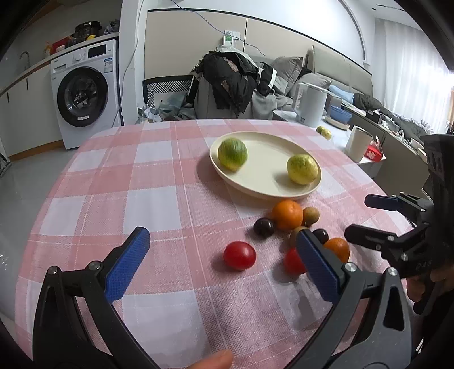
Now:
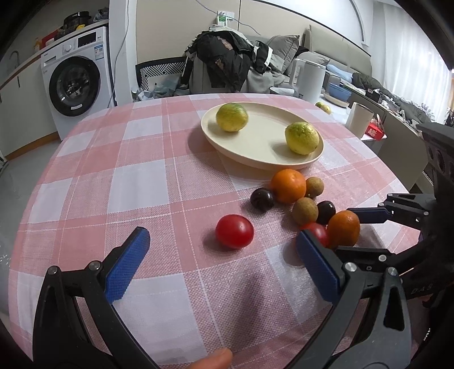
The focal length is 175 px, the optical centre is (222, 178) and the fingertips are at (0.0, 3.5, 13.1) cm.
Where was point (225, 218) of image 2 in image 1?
[231, 244]
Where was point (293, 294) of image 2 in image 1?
[288, 308]
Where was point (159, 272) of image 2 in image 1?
[173, 288]
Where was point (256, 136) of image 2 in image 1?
[260, 166]
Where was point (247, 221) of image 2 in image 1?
[250, 247]
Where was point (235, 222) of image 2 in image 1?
[240, 247]
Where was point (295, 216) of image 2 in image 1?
[292, 243]
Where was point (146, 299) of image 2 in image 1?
[162, 310]
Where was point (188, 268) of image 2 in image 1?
[198, 285]
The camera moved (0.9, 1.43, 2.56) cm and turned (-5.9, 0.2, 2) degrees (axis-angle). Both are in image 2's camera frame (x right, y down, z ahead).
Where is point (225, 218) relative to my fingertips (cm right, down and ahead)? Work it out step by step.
Same point in image 1: (231, 244)
Lens distortion: small
With the camera's turn undone = (231, 244) rotated by (5.9, -0.2, -2) degrees = (232, 224)
Shift in x = 232 - 225 = 7 px, too small to triangulate
Depth by eye ≈ 14.9 cm
Right of the camera = (x - centre x) · depth / focal length = (225 - 222) · 14.9 / 175 = 0.3 cm
Down from the camera = (y - centre y) · depth / focal length = (218 - 178) · 14.9 / 175 = 3.4 cm
From the fingertips = (right, down, depth) - fingertips = (0.3, 3.4, 14.9) - (0.0, 3.5, 13.1) = (0.3, -0.1, 1.8) cm
Would the fingertips close on that exact spot? no
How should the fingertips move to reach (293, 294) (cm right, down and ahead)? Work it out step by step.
Same point in image 1: (288, 308)
Lens distortion: too large to triangulate
Depth by eye ≈ 12.0 cm
Right of the camera ≈ 6.2 cm
Down from the camera ≈ 10.2 cm
From the fingertips = (right, down, depth) - fingertips = (6.2, 10.2, 12.0) - (0.0, 3.5, 13.1) = (6.2, 6.7, -1.1) cm
Would the fingertips close on that exact spot? no
